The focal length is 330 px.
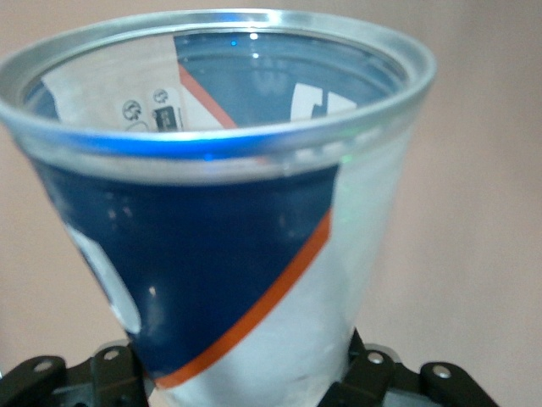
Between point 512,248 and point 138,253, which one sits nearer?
point 138,253

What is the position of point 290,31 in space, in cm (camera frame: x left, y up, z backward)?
(-0.7, 7.0, -13.0)

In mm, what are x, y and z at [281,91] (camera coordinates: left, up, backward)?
(-3, 47, -132)

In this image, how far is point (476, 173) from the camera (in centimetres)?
21.8

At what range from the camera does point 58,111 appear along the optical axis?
0.392 ft

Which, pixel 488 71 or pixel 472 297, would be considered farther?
pixel 472 297

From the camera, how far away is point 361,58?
0.14m

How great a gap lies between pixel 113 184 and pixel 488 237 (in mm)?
242

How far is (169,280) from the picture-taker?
0.06 meters

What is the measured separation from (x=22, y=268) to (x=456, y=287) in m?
0.43

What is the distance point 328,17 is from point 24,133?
178 millimetres

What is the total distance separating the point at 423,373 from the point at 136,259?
95 millimetres

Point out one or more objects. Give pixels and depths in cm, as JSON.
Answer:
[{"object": "can", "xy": [228, 254], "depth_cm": 6.2}]

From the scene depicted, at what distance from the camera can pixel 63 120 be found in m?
0.12

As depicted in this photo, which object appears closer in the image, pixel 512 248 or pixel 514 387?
pixel 512 248

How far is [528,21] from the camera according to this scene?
184mm

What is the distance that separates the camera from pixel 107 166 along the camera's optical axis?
0.10 meters

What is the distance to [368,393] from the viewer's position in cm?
8.7
